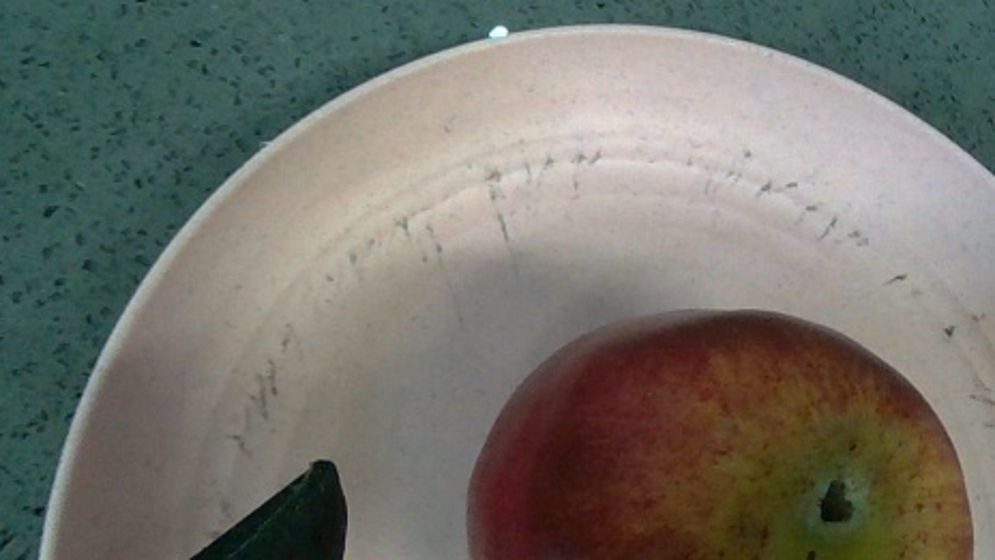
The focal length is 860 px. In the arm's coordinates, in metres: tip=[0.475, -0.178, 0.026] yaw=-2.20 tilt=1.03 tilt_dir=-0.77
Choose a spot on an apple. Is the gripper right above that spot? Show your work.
Apple: at (721, 516)
Spot straight below the gripper: (657, 515)
Gap right in the picture ~ 0.009 m
Gap up in the picture ~ 0.000 m
Picture right, in the arm's axes = (cos(yaw), sin(yaw)) = (cos(-2.20), sin(-2.20)) = (-0.589, -0.808)
Picture up, in the arm's axes = (-sin(yaw), cos(yaw)) = (0.808, -0.589)
Move = gap right * picture right + gap up * picture up = 0.009 * (-0.589, -0.808) + 0.000 * (0.808, -0.589) = (-0.005, -0.007) m
New position = tip + move = (0.475, -0.178) + (-0.005, -0.007) = (0.470, -0.185) m
Length of the move = sqrt((-0.005)**2 + (-0.007)**2) = 0.009 m
Lined up (within 0.02 m)? 0.009 < 0.02, so yes
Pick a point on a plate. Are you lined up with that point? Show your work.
Plate: at (511, 194)
Spot straight below the gripper: (657, 515)
Gap right in the picture ~ -0.015 m
Gap up in the picture ~ 0.090 m
Picture right, in the arm's axes = (cos(yaw), sin(yaw)) = (cos(-2.20), sin(-2.20)) = (-0.589, -0.808)
Picture up, in the arm's axes = (-sin(yaw), cos(yaw)) = (0.808, -0.589)
Move = gap right * picture right + gap up * picture up = -0.015 * (-0.589, -0.808) + 0.090 * (0.808, -0.589) = (0.082, -0.041) m
New position = tip + move = (0.475, -0.178) + (0.082, -0.041) = (0.557, -0.219) m
Length of the move = sqrt(0.082**2 + (-0.041)**2) = 0.092 m
Lined up (within 0.02 m)? 0.092 >= 0.02, so no
